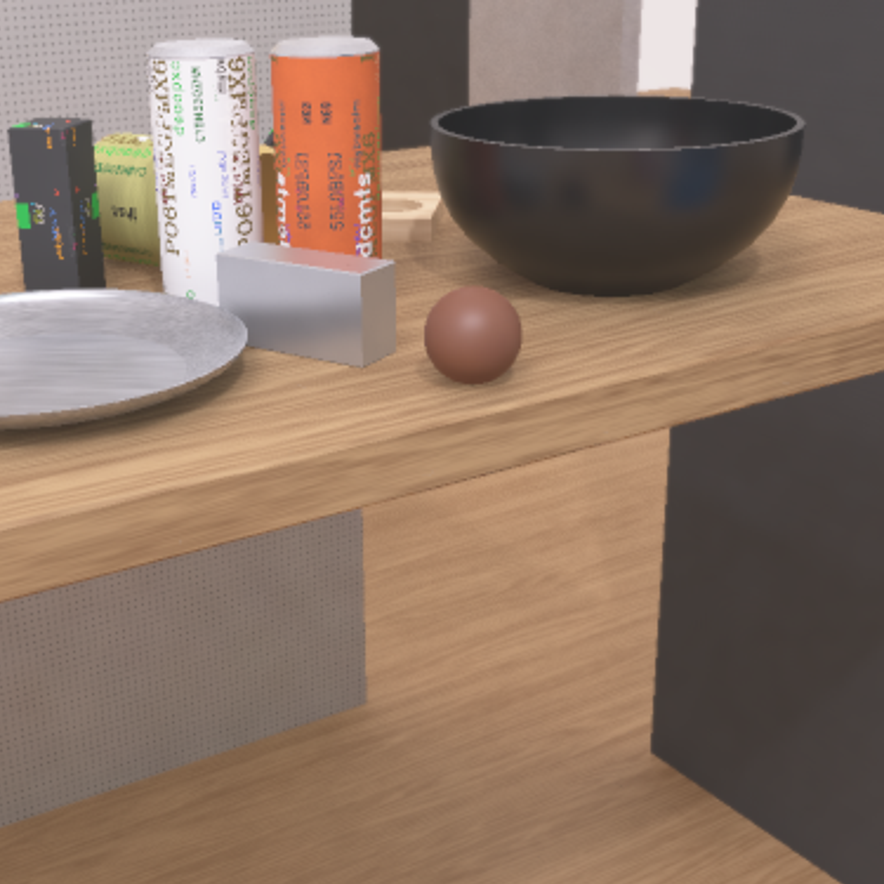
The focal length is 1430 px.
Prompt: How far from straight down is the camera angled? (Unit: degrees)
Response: 69°

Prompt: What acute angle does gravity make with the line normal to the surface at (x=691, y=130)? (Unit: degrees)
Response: 84°

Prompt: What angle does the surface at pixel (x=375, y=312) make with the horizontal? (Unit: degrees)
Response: 90°

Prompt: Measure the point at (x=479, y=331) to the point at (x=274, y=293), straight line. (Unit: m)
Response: 0.11 m

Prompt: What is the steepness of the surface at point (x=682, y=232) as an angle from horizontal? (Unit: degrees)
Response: 65°

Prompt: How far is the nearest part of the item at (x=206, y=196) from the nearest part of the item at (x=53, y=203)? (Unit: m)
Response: 0.04 m

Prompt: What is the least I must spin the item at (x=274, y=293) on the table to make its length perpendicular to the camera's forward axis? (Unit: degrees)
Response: 31°

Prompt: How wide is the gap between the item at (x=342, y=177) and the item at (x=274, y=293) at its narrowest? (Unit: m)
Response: 0.02 m

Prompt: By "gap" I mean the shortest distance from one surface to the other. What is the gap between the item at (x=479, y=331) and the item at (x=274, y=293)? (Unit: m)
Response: 0.03 m

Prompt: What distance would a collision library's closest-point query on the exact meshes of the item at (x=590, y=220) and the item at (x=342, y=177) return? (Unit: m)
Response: 0.04 m

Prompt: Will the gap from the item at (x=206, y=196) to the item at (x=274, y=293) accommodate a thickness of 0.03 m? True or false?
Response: false

